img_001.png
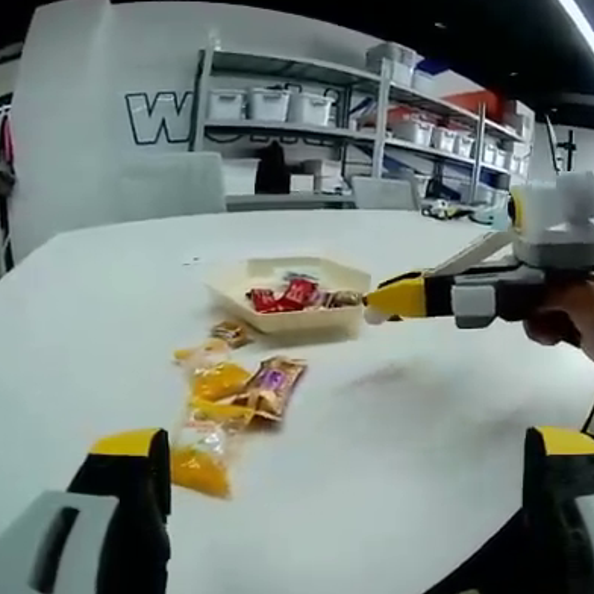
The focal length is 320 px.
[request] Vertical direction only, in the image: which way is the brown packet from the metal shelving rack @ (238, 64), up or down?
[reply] down
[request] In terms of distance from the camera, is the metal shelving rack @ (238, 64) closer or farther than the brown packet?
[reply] farther
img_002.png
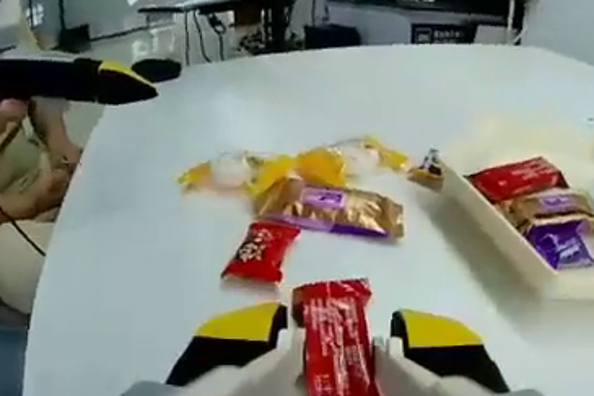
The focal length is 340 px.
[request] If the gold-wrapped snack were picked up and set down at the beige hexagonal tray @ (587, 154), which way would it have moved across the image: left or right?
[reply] right
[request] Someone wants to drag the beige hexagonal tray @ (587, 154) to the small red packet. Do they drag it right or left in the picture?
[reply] left
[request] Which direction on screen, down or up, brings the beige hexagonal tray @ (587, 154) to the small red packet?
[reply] down
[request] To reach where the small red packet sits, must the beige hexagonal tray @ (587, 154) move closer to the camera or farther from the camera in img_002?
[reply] closer
